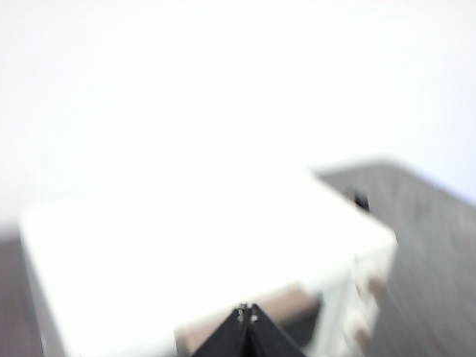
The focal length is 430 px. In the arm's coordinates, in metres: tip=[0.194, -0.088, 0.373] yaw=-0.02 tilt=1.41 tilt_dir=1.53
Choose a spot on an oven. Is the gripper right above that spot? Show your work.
Oven: pixel (192, 258)
Spot straight below the gripper: below the image
Offset right in the image ≈ -0.042 m
Offset up in the image ≈ 0.259 m
Image right, in the arm's axes = (cos(yaw), sin(yaw)) = (cos(-0.02), sin(-0.02)) = (1.000, -0.020)
Image up, in the arm's axes = (-sin(yaw), cos(yaw)) = (0.020, 1.000)
Move = offset right * image right + offset up * image up = -0.042 * (1.000, -0.020) + 0.259 * (0.020, 1.000) = (-0.037, 0.260) m
Target = tip + move = (0.194, -0.088) + (-0.037, 0.260) = (0.157, 0.172) m
Distance to move = sqrt((-0.037)^2 + 0.260^2) = 0.263 m
Lined up (within 0.02 m)? 0.263 >= 0.02, so no
